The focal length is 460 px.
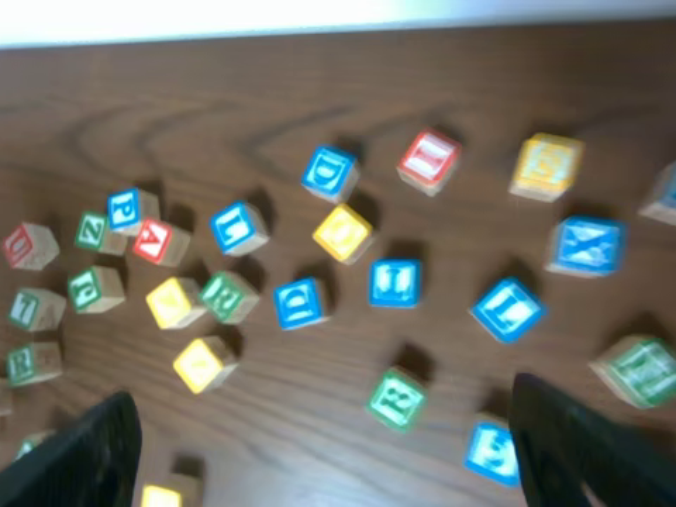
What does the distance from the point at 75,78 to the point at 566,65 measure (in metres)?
0.442

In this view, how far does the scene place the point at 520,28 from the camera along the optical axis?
33.9 centimetres

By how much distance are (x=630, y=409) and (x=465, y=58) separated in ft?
0.866

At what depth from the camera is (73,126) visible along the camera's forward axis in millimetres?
433

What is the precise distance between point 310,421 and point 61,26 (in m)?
0.430

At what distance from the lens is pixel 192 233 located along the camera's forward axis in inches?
15.21

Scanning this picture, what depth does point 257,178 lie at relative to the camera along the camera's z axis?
14.85 inches

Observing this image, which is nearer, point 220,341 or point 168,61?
point 220,341

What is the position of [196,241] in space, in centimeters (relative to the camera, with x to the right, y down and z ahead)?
(-12.1, -1.0, 38.4)

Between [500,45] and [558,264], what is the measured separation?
6.66 inches

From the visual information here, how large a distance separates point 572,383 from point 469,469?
89mm

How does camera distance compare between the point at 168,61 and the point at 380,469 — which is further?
the point at 168,61

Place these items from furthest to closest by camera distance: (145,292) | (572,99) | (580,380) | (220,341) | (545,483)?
(145,292)
(220,341)
(572,99)
(580,380)
(545,483)

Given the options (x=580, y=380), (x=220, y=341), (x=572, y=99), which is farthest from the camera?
(x=220, y=341)

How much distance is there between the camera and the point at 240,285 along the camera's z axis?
34.6 centimetres

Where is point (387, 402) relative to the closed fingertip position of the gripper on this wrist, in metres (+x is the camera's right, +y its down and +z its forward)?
(0.038, 0.063, 0.208)

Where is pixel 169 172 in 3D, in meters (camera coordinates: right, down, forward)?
(-0.151, -0.072, 0.399)

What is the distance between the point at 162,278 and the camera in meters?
0.388

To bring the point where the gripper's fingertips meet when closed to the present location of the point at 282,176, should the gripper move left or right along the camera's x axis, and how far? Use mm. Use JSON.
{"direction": "left", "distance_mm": 40}

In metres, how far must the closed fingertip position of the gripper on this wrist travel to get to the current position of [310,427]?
0.266

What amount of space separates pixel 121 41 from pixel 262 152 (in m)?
0.200

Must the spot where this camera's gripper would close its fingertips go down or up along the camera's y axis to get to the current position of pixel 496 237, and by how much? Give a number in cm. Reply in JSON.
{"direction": "up", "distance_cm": 4.6}

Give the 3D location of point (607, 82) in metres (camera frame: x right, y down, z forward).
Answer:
(0.184, -0.117, 0.321)

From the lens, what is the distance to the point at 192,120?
400 mm

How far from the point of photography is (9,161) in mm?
450

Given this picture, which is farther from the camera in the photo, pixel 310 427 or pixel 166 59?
pixel 166 59

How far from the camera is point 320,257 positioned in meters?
0.356
